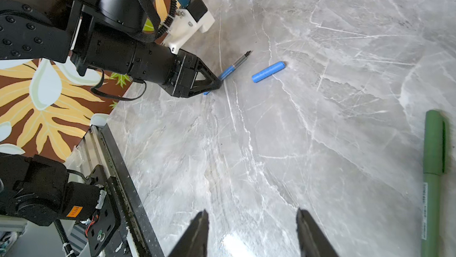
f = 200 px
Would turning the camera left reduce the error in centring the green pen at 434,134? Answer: No
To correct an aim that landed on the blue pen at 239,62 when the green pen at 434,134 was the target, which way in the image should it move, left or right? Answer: Right
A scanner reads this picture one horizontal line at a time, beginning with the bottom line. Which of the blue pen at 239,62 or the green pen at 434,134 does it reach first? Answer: The green pen
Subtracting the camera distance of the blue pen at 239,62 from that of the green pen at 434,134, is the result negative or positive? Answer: Negative
